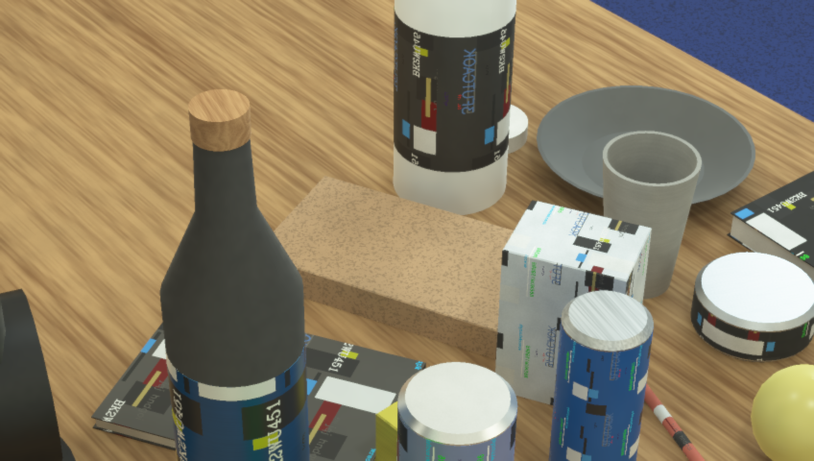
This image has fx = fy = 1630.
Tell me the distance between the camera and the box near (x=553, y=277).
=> 100.7 cm.
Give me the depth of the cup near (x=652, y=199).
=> 109.5 cm.
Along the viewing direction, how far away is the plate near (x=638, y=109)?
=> 133.4 cm.
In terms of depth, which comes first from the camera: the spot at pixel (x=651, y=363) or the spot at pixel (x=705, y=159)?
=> The spot at pixel (x=651, y=363).
